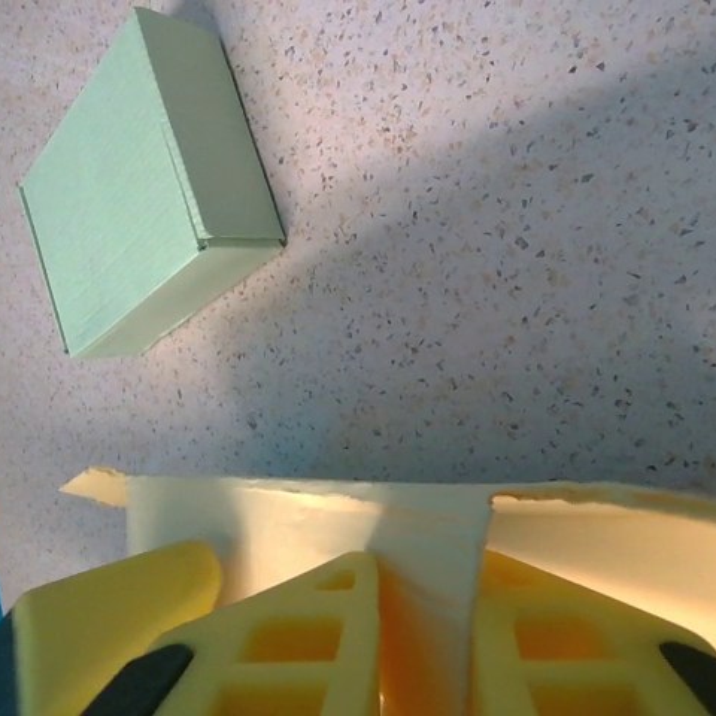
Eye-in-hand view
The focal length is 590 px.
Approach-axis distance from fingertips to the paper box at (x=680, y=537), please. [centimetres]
Looks like 4.6 centimetres.
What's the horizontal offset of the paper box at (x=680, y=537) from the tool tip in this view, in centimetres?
Best guess: 6.7 centimetres to the right.
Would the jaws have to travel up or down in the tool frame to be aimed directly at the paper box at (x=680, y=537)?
It's down in the gripper's frame.
